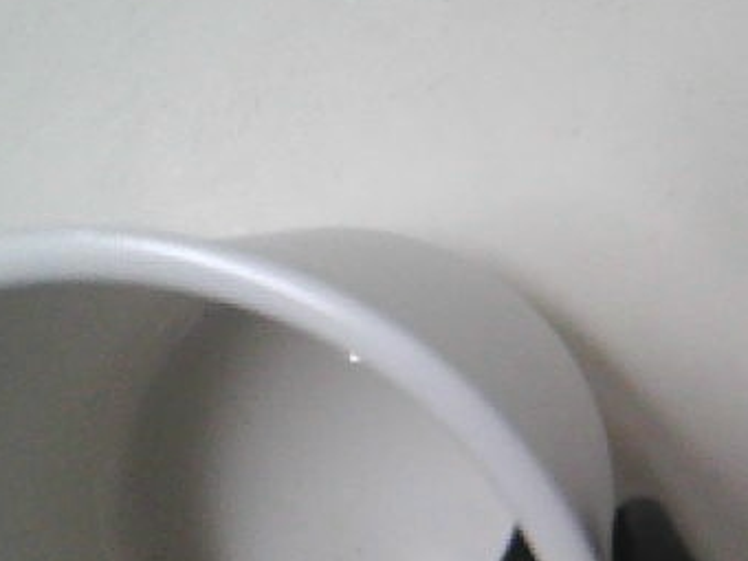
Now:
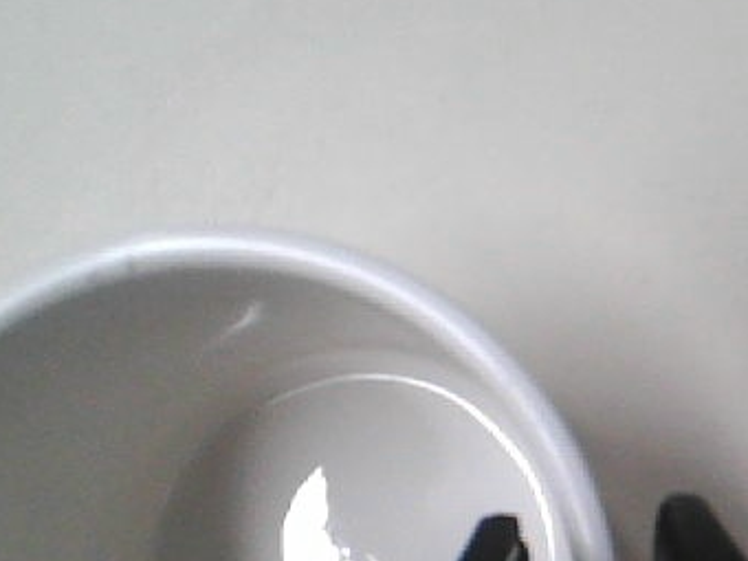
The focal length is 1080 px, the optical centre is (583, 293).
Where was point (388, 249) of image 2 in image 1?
[389, 163]
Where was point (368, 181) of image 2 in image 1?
[367, 89]
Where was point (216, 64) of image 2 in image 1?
out of view
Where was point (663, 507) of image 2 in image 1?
on the gripper
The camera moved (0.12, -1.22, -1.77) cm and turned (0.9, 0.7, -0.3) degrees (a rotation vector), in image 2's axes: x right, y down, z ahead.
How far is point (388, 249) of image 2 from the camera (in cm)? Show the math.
Same point in image 1: (389, 163)
Lens distortion: small
Without the rotation = (389, 163) rotated by (-0.9, -0.7, 0.3) degrees = (376, 179)
Shift in y = 179 - 249 = -70 px
Pixels from centre = 179 - 293 = -114 px
Depth = (focal length · move down - pixels from centre · move ahead) / shift = (1080 · (-1.22) - (-114) · (-1.77)) / (-70) = (-1317.6 - 201.78) / (-70) = -1519.38 / (-70) = 21.7 cm
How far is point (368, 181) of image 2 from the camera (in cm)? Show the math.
Same point in image 1: (367, 89)
Lens distortion: small
Without the rotation = (367, 89) rotated by (-0.9, -0.7, 0.3) degrees = (355, 105)
Shift in y = 105 - 181 = -76 px
Pixels from centre = 105 - 293 = -188 px
Depth = (focal length · move down - pixels from centre · move ahead) / shift = (1080 · (-1.22) - (-188) · (-1.77)) / (-76) = (-1317.6 - 332.76) / (-76) = -1650.36 / (-76) = 21.7 cm
